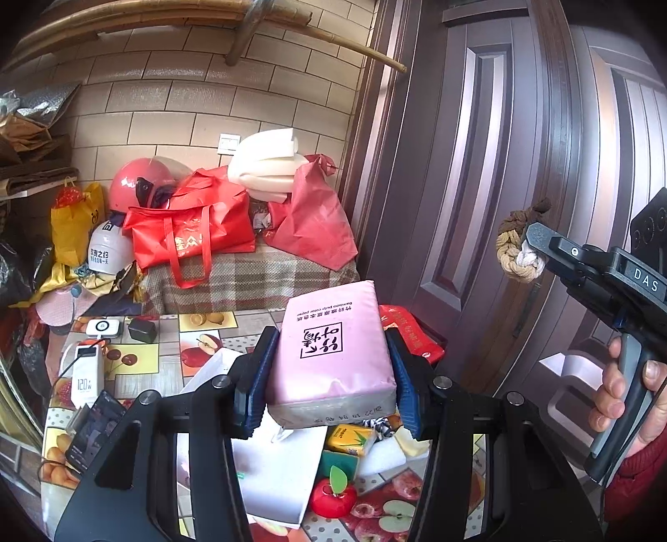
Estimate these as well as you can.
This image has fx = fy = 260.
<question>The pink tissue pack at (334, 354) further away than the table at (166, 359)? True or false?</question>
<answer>false</answer>
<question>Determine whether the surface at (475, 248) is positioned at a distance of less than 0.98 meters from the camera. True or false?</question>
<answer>true</answer>
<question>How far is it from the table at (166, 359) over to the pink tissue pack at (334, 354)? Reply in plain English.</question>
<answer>Best guess: 0.530 meters.</answer>
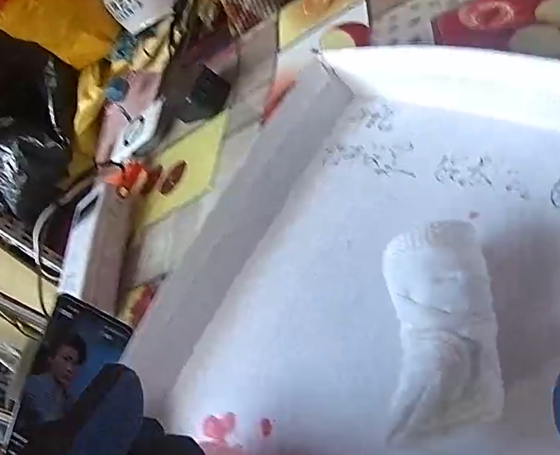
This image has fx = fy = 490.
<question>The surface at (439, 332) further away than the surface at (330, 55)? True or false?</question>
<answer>false</answer>
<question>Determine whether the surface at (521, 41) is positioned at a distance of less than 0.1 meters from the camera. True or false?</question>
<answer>false</answer>
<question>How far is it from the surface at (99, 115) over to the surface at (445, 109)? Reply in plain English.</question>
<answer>Best guess: 0.805 meters.</answer>
